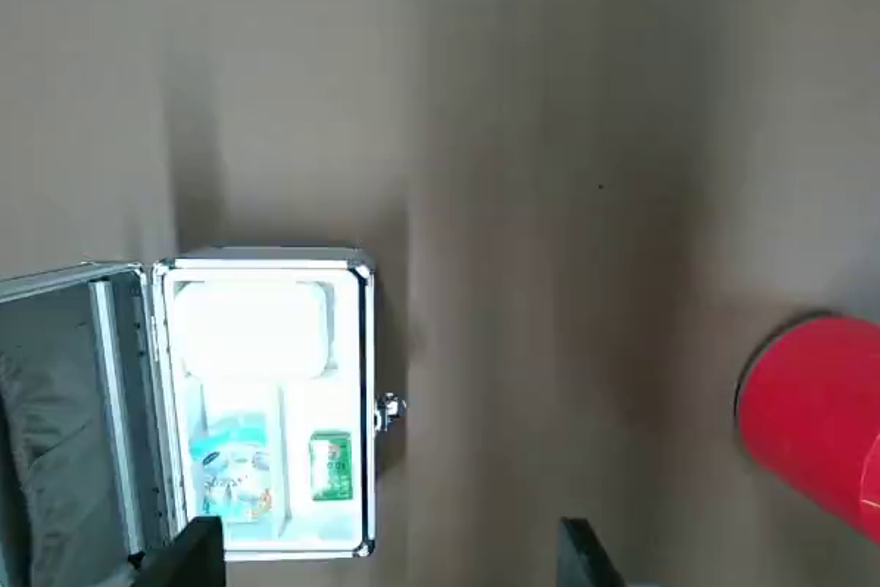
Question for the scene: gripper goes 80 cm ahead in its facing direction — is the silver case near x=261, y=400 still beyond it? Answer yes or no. No.
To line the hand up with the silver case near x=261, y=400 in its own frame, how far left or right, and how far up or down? 13.3 cm left / 3.9 cm down.
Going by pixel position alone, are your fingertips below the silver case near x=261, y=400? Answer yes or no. Yes.
